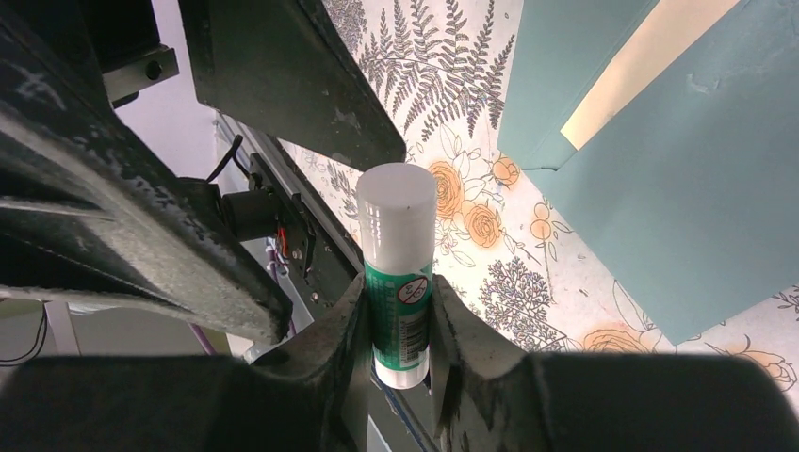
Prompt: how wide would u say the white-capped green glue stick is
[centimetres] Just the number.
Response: 1.8

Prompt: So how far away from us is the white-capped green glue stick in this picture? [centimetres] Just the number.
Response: 10.6

